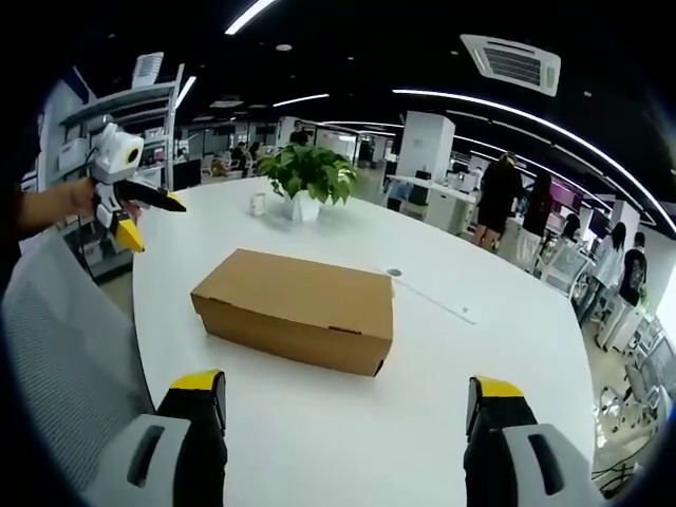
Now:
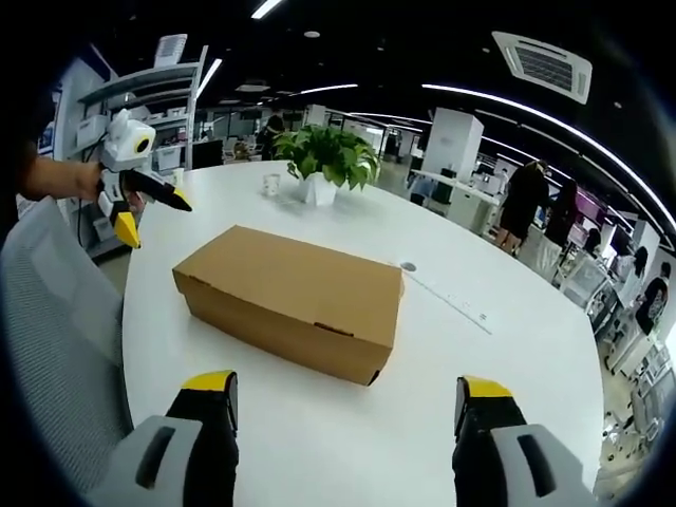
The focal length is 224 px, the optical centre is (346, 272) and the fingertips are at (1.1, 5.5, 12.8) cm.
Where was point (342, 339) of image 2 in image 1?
[351, 337]
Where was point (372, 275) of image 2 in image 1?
[364, 283]
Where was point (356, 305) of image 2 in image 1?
[358, 309]
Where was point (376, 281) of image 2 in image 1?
[369, 288]
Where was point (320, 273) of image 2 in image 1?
[323, 285]
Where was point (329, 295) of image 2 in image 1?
[334, 303]
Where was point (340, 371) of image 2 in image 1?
[348, 366]
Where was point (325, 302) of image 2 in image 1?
[333, 309]
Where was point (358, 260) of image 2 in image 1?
[350, 271]
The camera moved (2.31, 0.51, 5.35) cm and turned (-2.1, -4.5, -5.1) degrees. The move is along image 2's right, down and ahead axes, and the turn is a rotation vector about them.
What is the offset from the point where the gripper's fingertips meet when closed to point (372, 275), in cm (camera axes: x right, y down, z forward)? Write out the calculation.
Same point in image 1: (364, 283)
Lens distortion: small
Without the rotation = (364, 283) rotated by (2.1, 4.5, 5.1) degrees = (381, 277)
Parallax in x = 381 - 372 = 9 px, too small to triangulate
Depth ≈ 30.4 cm
Right of the camera = (x - centre x) · depth / focal length = (372 - 346) · 30.4 / 224 = 3.5 cm
Down from the camera = (y - centre y) · depth / focal length = (275 - 272) · 30.4 / 224 = 0.4 cm
From the fingertips = (right, down, depth) - fingertips = (3.5, 0.4, 30.4) - (1.1, 5.5, 12.8) = (2.4, -5.1, 17.6) cm
Is that point where the fingertips would close? no
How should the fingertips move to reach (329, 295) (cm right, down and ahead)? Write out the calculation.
Same point in image 1: (334, 303)
Lens distortion: small
Without the rotation = (334, 303) rotated by (2.1, 4.5, 5.1) degrees = (349, 294)
Parallax in x = 349 - 329 = 20 px
Pixels from centre = 349 - 346 = 3 px
Depth = (focal length · move right - pixels from centre · move ahead) / parallax = (224 · 2.31 - 3 · 5.35) / 20 = (517.44 - 16.05) / 20 = 501.39 / 20 = 25.1 cm
Right of the camera = (x - centre x) · depth / focal length = (329 - 346) · 25.1 / 224 = -1.9 cm
Down from the camera = (y - centre y) · depth / focal length = (295 - 272) · 25.1 / 224 = 2.6 cm
From the fingertips = (right, down, depth) - fingertips = (-1.9, 2.6, 25.1) - (1.1, 5.5, 12.8) = (-3.0, -2.9, 12.3) cm
Is that point where the fingertips would close? no
